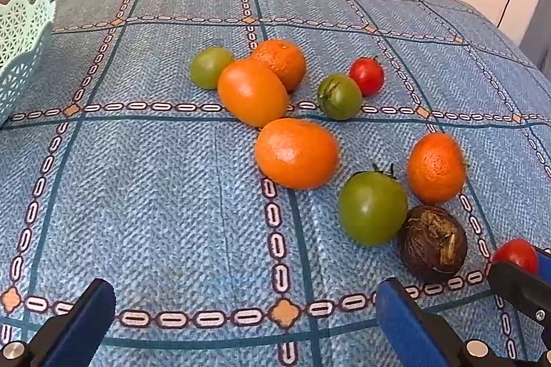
Verify: width of the smooth orange fruit at 297,153 > 64 millimetres? (yes/no)
No.
How far is the red tomato at 366,70 to the dark fruit at 433,240? [mm]
That's roughly 130 millimetres.
Need to know the nearer one: the dark fruit at 433,240 or the red tomato at 366,70.
The dark fruit sits closer.
Tell me how far into the scene the smooth orange fruit at 297,153 sits, measured from the camera. [mm]
Close to 148 millimetres.
